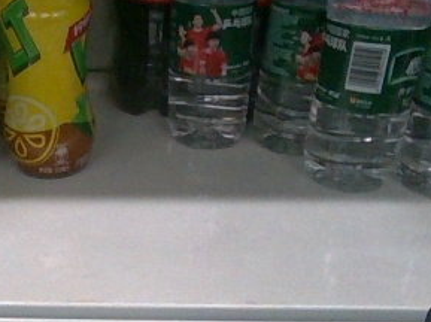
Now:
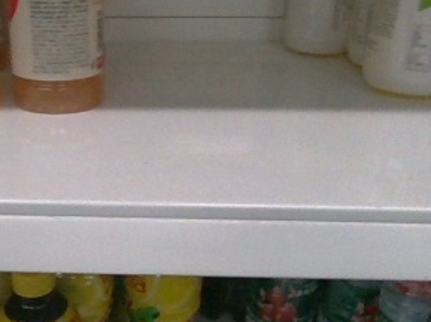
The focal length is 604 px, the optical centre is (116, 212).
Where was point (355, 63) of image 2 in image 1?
out of view
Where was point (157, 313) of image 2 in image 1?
[25, 9]
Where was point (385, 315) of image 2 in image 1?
[332, 20]
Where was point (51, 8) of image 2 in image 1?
out of view
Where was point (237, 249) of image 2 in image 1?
out of view
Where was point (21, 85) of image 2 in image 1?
out of view
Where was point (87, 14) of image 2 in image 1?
out of view
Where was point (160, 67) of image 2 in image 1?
out of view
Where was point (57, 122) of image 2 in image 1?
out of view
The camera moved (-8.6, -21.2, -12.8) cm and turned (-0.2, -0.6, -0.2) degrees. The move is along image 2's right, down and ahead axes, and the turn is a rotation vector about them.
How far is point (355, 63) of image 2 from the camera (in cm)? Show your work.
Match in image 1: out of view, so can't triangulate
Estimated depth ≈ 49.8 cm
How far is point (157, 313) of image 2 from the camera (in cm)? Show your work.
Match in image 1: (25, 9)
Lens distortion: small
Without the rotation = (25, 9) rotated by (0.2, 0.6, 0.2) degrees = (32, 7)
Parallax in y = 7 - 313 = -306 px
Pixels from centre = 7 - 212 = -205 px
Depth = (focal length * move down - pixels from centre * move ahead) / parallax = (604 * (-21.2) - (-205) * (-12.8)) / (-306) = (-12804.8 - 2624) / (-306) = -15428.8 / (-306) = 50.4 cm
